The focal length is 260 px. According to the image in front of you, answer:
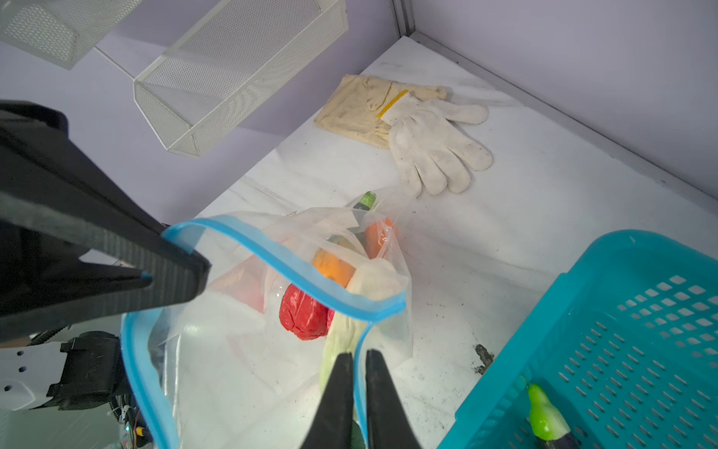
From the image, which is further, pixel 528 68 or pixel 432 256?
pixel 528 68

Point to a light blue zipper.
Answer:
[296, 274]

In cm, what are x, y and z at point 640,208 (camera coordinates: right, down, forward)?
(31.6, -1.7, 29.2)

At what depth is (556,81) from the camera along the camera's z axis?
35.7 centimetres

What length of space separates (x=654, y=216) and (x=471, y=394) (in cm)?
28.2

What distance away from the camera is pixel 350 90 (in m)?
0.540

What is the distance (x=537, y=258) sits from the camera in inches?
12.27

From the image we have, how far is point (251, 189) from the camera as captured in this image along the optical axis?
0.550m

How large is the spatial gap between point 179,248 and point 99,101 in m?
0.514

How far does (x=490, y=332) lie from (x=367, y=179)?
27.6 centimetres

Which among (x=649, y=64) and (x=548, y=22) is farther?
(x=548, y=22)

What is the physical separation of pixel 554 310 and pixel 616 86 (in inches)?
10.84

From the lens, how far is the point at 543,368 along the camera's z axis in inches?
10.67

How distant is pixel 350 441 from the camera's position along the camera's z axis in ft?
0.205

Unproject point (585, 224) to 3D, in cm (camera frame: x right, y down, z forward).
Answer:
(26.6, -0.1, 30.6)

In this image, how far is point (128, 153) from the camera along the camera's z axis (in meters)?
0.480

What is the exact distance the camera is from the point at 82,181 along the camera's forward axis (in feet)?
0.295

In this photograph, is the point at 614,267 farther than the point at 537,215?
No
